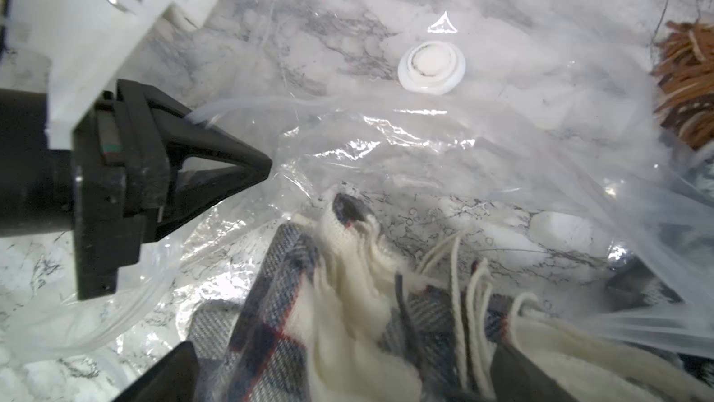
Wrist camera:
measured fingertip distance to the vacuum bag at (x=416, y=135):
20.4 centimetres
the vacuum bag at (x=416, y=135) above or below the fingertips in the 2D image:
above
